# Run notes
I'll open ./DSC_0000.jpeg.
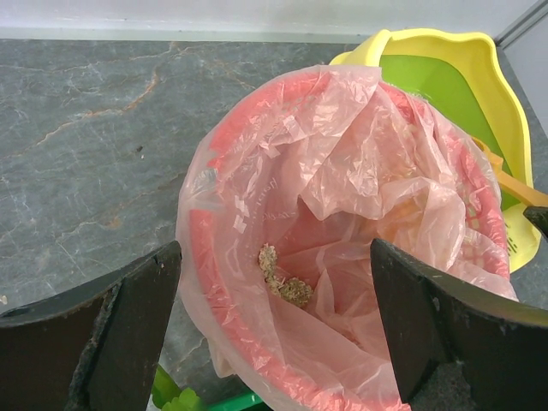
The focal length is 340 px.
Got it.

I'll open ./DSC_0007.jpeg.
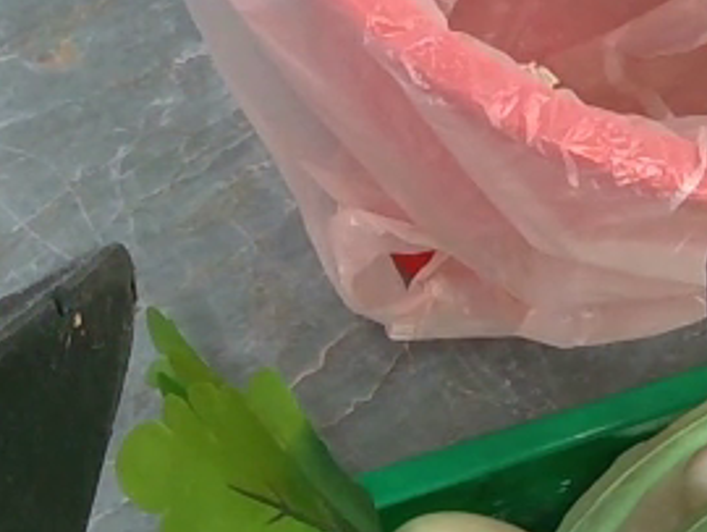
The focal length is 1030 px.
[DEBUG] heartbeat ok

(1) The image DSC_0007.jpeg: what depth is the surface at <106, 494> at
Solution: 377 mm
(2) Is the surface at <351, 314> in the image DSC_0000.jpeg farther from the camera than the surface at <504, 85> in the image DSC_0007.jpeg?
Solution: yep
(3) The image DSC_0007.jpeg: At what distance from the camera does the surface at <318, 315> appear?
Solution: 403 mm
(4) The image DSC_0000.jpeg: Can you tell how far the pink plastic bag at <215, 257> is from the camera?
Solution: 199 mm
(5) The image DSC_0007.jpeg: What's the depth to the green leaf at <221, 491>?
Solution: 265 mm
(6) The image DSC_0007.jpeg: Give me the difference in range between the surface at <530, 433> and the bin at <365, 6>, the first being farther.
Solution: 135 mm
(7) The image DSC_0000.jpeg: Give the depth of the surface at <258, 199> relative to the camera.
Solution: 336 mm
